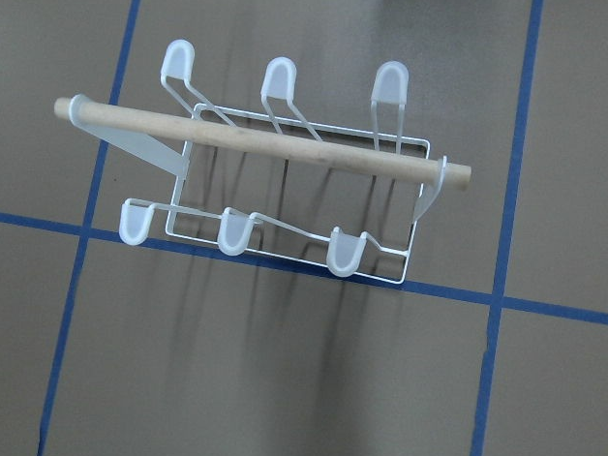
Euclidean distance the spot at pixel 270,159 to the spot at pixel 332,82 (cm): 9.5
Euclidean distance the spot at pixel 447,355 to the spot at pixel 318,75 (cm): 28.7
Euclidean distance the spot at pixel 119,373 to the spot at pixel 190,128 (cm): 28.5
